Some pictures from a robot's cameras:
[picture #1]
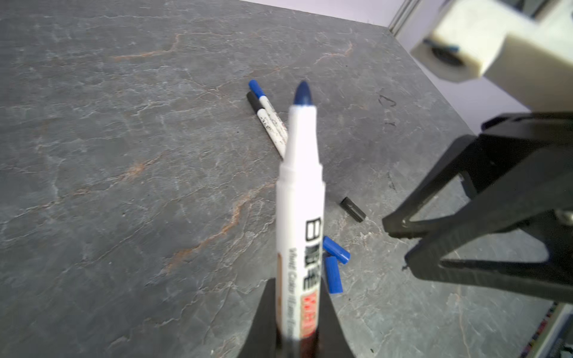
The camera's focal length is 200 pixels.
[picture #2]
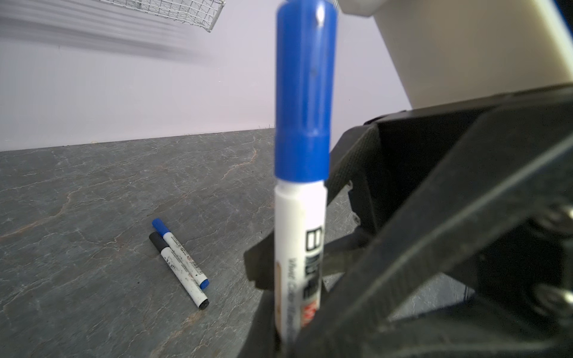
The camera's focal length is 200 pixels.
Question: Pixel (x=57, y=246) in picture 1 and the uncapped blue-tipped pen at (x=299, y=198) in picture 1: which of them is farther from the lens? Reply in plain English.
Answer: Seen from the camera, of pixel (x=57, y=246) in picture 1 and the uncapped blue-tipped pen at (x=299, y=198) in picture 1 the further one is pixel (x=57, y=246) in picture 1.

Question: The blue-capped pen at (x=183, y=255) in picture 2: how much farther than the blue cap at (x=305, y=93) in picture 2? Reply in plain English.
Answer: The depth of the blue-capped pen at (x=183, y=255) in picture 2 exceeds that of the blue cap at (x=305, y=93) in picture 2 by 260 millimetres.

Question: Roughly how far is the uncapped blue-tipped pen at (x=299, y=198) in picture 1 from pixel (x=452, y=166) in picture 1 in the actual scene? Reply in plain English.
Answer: The distance of the uncapped blue-tipped pen at (x=299, y=198) in picture 1 from pixel (x=452, y=166) in picture 1 is about 133 millimetres.

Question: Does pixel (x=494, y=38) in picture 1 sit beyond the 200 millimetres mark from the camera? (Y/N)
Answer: N

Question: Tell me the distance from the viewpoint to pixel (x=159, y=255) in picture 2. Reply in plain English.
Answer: Looking through the camera, pixel (x=159, y=255) in picture 2 is about 304 millimetres away.

